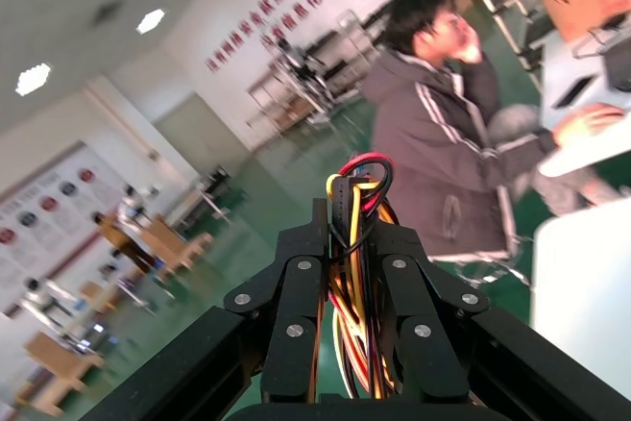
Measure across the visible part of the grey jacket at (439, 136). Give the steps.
Physical size ≈ 71.2 cm
Endpoints: (375, 62), (513, 221)
Size in pixels = √((513 - 375)² + (221 - 62)²) = 211 px
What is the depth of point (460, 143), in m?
1.264
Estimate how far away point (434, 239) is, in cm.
147.0
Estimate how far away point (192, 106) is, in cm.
847.8
